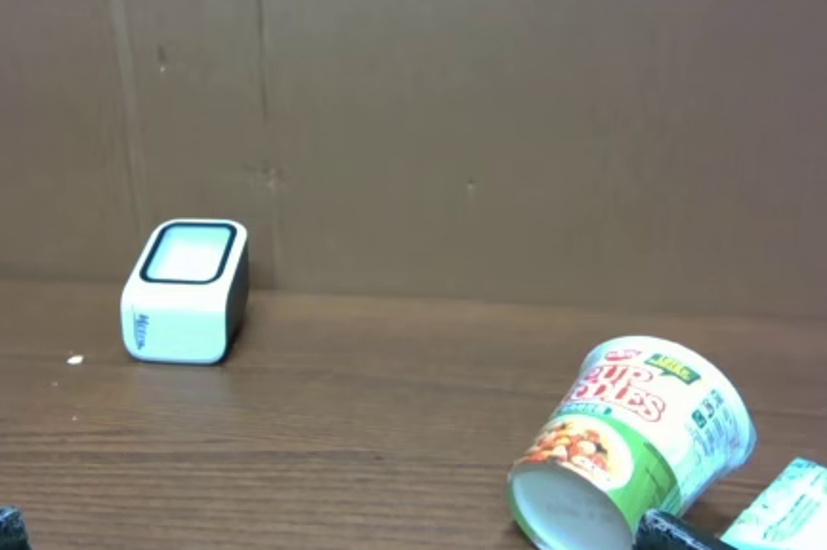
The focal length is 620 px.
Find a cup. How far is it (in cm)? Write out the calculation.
Location: (648, 432)
Endpoints: (527, 536), (713, 365)
Apparent span = sqrt((713 - 527)**2 + (536 - 365)**2) = 253 px
Actual span ~ 13.1 cm
Distance = focal length * actual span / apparent span = 620 * 13.1 / 253 = 32.1 cm
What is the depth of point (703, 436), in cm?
30.8
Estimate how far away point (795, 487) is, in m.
0.317
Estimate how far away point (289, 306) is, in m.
0.620
